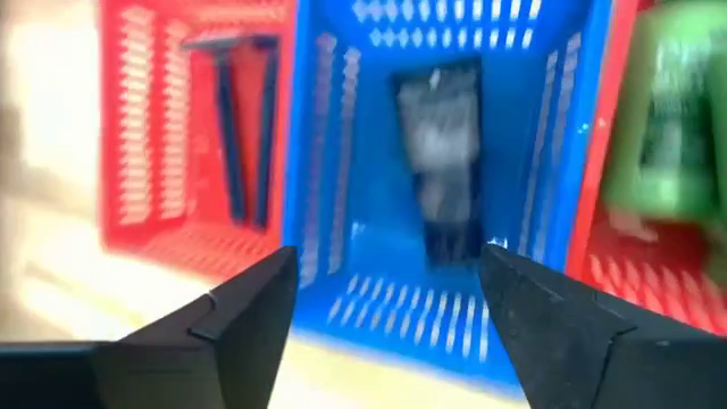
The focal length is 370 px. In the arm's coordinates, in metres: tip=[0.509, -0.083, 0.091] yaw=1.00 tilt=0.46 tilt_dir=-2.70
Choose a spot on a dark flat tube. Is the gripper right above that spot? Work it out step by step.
Dark flat tube: pixel (440, 170)
Where the gripper would land: (443, 227)
Error right in the image ≈ -0.003 m
Error up in the image ≈ 0.027 m
Image right, in the arm's axes = (cos(yaw), sin(yaw)) = (cos(1.00), sin(1.00)) = (0.540, 0.841)
Image up, in the arm's axes = (-sin(yaw), cos(yaw)) = (-0.841, 0.540)
Move = error right × image right + error up × image up = -0.003 × (0.540, 0.841) + 0.027 × (-0.841, 0.540) = (-0.024, 0.012) m
Goal = tip + move = (0.509, -0.083) + (-0.024, 0.012) = (0.485, -0.071) m
Distance to move = √((-0.024)² + 0.012²) = 0.027 m
Lined up (within 0.02 m)? 0.027 ≥ 0.02, so no
